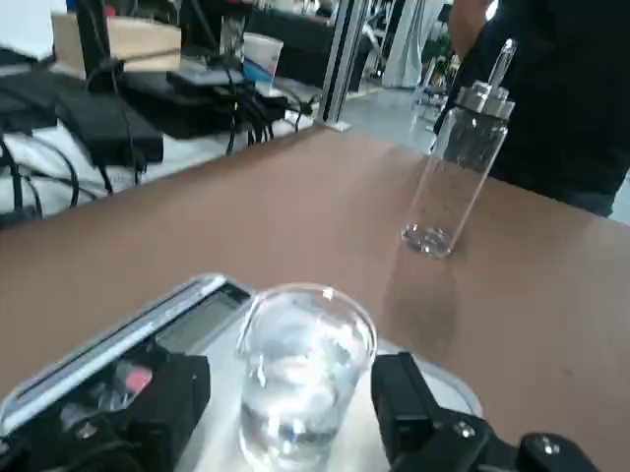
Q: Between the point at (x=408, y=94) and the point at (x=437, y=340), which is at greater depth?
A: The point at (x=408, y=94).
Q: How far does the point at (x=45, y=32) lie from the point of view of this shot? Roughly is fine.
A: 828 mm.
Q: How much is the distance from the point at (x=437, y=340) to the point at (x=45, y=32)? Roughly is fine.
A: 1021 mm.
Q: How much is the distance from the point at (x=248, y=53) to the point at (x=578, y=248)? Roughly is fine.
A: 601 mm.
